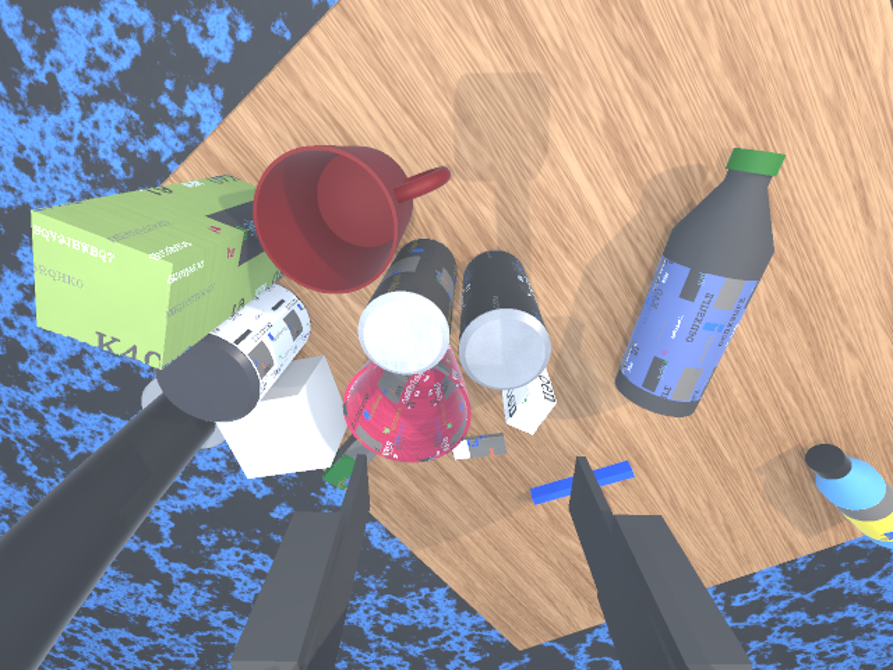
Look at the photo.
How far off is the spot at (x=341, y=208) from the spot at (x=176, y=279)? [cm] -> 16.2 centimetres
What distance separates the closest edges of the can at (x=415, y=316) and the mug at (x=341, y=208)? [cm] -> 0.4 centimetres
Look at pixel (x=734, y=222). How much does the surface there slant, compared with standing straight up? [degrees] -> 54 degrees
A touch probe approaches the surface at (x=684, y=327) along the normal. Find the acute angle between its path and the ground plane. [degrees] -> 61 degrees
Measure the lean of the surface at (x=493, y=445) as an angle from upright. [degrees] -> 89 degrees
